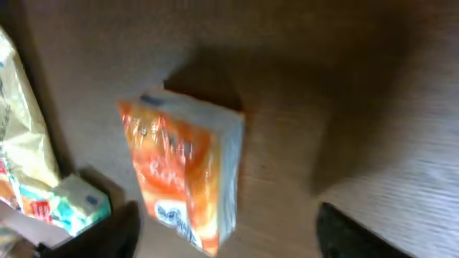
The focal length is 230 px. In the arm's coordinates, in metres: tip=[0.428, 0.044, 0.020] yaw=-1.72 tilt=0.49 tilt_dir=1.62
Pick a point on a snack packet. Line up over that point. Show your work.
Snack packet: at (183, 132)
Spot straight below the gripper: (253, 173)
Gap right in the image ≈ -0.016 m
Gap up in the image ≈ 0.035 m
Image right, in the arm's axes = (cos(yaw), sin(yaw)) = (cos(-1.72), sin(-1.72)) = (-0.149, -0.989)
Image up, in the arm's axes = (-sin(yaw), cos(yaw)) = (0.989, -0.149)
Move = gap right * image right + gap up * image up = -0.016 * (-0.149, -0.989) + 0.035 * (0.989, -0.149) = (0.037, 0.011) m
Goal = tip + move = (0.428, 0.044) + (0.037, 0.011) = (0.465, 0.055) m
Length of the move = sqrt(0.037^2 + 0.011^2) = 0.039 m
Lined up to begin with (within 0.02 m)? 0.039 >= 0.02, so no
